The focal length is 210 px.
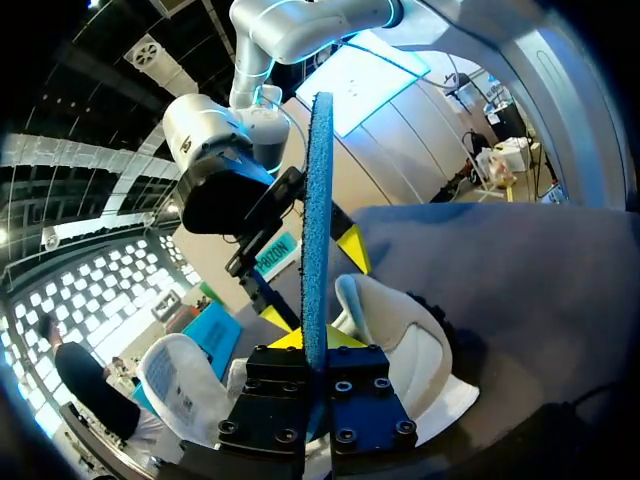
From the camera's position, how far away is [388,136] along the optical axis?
194.7cm

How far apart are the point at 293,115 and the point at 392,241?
1.975 meters

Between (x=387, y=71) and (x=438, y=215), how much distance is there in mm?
1640

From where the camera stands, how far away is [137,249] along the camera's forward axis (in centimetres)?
497.7

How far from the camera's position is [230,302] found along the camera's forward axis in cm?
256.1

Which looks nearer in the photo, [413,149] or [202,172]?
[202,172]

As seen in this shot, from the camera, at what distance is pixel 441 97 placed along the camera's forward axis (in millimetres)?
1799

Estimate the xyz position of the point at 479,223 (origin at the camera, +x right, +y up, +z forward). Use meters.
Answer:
(0.225, 0.030, 0.232)

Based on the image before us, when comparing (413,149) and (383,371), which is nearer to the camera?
(383,371)

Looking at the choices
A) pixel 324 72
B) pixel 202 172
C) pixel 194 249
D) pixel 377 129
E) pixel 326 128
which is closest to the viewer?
pixel 326 128

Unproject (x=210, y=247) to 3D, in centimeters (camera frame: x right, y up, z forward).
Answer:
(-133.0, -3.1, 237.1)

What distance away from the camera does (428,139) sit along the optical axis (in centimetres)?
194.9

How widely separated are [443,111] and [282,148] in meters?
2.607

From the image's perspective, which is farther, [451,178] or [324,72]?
[451,178]

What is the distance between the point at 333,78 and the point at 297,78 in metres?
4.393

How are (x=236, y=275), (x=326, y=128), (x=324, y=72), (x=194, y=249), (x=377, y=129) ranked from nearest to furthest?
1. (x=326, y=128)
2. (x=236, y=275)
3. (x=324, y=72)
4. (x=377, y=129)
5. (x=194, y=249)

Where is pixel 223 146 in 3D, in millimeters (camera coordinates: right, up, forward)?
(-108, 112, 204)

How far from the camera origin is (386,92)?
1324mm

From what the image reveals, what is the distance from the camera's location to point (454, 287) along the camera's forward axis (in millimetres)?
193

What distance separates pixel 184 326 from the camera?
2869 millimetres

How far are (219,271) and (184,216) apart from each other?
2605mm

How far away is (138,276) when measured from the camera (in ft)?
15.076

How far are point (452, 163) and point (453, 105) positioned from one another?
811mm
